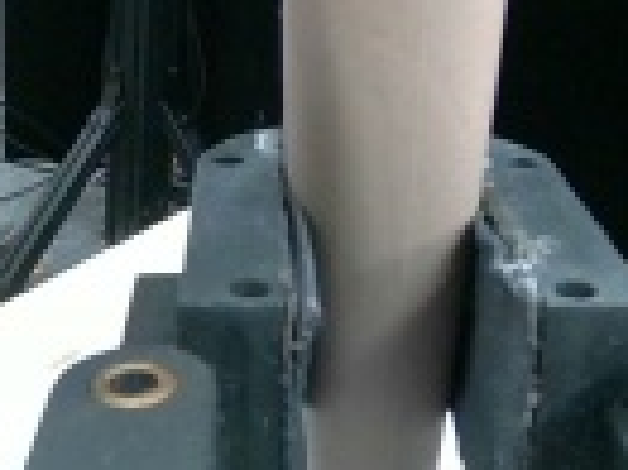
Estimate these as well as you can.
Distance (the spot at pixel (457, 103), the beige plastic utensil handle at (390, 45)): 0.8 centimetres.
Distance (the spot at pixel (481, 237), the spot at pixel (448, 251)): 0.3 centimetres.
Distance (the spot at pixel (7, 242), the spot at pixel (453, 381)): 165.7 centimetres.
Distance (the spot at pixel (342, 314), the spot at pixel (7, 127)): 160.8 centimetres.
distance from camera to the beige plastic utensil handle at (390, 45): 8.0 centimetres.
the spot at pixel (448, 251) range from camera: 9.2 centimetres.
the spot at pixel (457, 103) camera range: 8.4 centimetres.
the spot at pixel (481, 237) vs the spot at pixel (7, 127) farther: The spot at pixel (7, 127).
